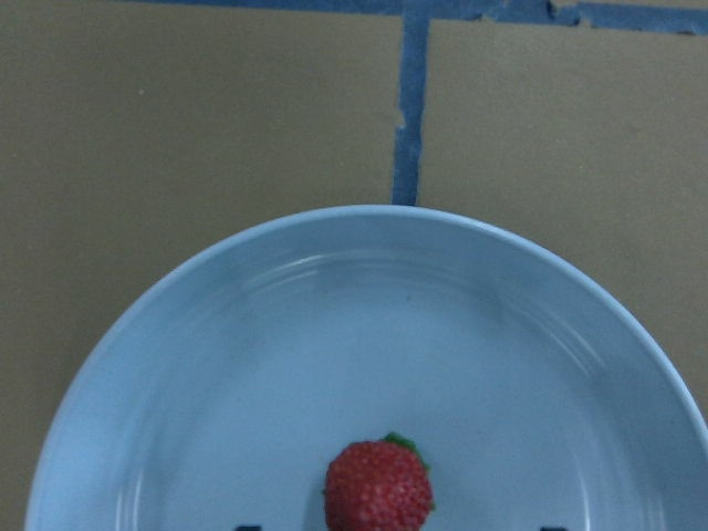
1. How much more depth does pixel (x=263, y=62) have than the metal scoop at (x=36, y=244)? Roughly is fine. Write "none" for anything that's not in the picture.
none
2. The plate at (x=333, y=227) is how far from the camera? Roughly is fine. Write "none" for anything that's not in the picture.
0.15 m
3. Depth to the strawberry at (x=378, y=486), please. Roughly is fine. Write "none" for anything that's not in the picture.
0.15 m
